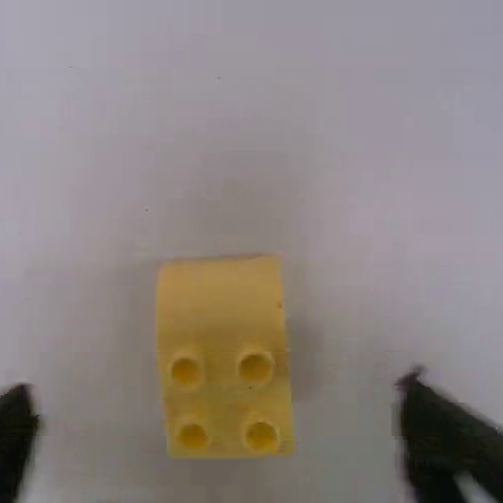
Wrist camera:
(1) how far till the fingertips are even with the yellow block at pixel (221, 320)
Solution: 0.3 in
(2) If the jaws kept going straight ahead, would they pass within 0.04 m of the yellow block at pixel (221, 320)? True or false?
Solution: true
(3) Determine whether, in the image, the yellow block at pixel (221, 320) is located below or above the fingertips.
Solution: above
